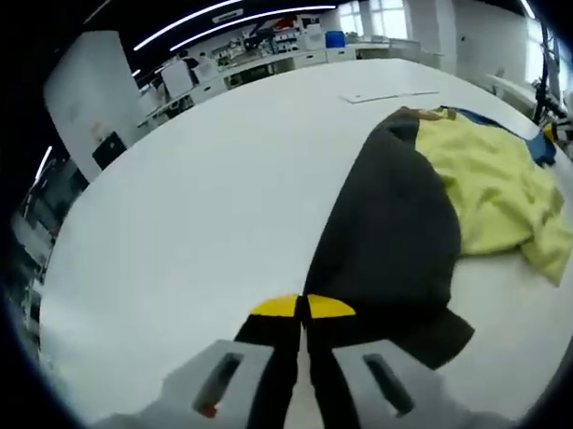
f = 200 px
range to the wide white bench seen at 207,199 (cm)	24.6
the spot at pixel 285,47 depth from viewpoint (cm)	370.4
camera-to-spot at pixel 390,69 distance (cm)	53.3
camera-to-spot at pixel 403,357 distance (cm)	4.6
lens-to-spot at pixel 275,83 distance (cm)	61.3
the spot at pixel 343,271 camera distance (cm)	13.5
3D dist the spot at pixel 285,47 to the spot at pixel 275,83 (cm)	492.1
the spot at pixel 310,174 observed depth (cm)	22.3
